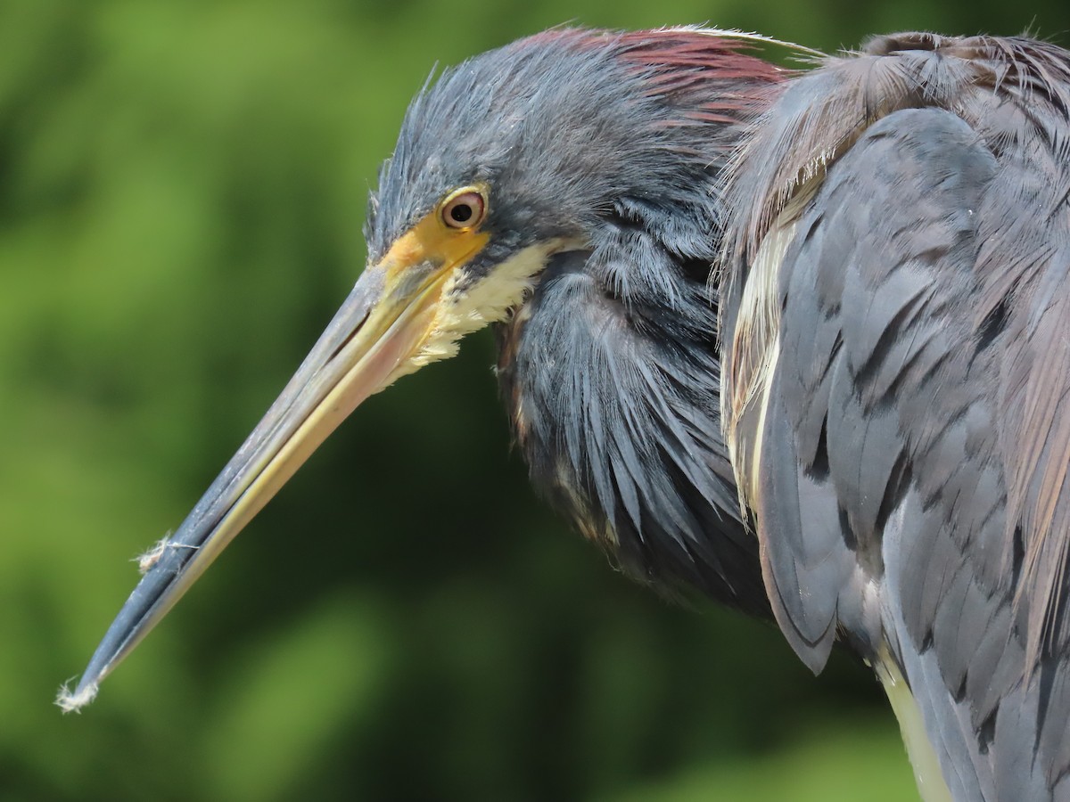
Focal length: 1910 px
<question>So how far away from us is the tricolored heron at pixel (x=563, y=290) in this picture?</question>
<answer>348 millimetres</answer>
